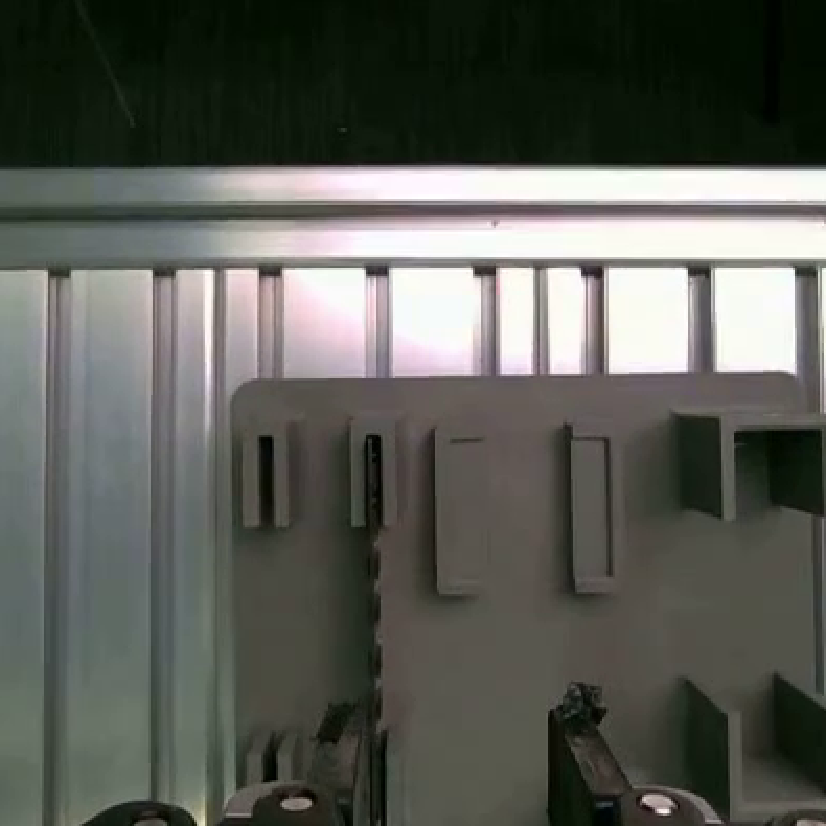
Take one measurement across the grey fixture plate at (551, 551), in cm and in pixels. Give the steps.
Actual span ≈ 21.0 cm
Edge pixels: (235, 624), (818, 615)
Apparent span = √((818 − 235)² + (624 − 615)²) = 583 px
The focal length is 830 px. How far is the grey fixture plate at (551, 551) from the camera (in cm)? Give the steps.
Distance from the camera = focal length × actual span ÷ apparent span = 830 × 21.0 ÷ 583 = 29.9 cm
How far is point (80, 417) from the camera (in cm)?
30.5
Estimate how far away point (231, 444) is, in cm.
30.4
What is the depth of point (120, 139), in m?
1.096
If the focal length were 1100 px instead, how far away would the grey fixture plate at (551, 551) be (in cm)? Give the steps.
Distance from the camera = focal length × actual span ÷ apparent span = 1100 × 21.0 ÷ 583 = 39.6 cm
